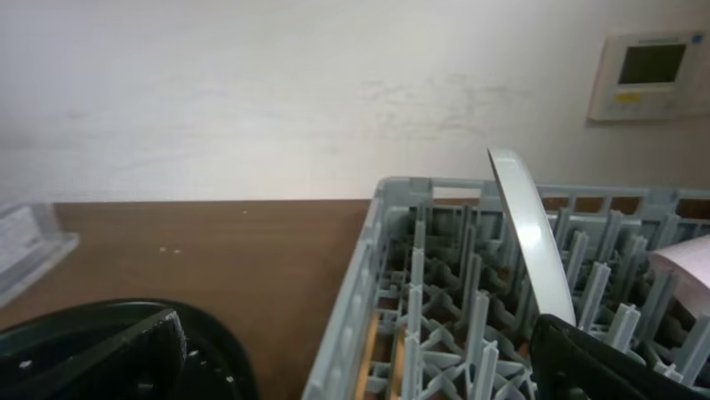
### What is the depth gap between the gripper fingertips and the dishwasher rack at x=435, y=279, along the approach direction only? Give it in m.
0.285 meters.

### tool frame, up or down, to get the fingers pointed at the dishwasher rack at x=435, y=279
Shift down.

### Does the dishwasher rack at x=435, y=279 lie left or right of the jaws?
Right, as far as I can tell.

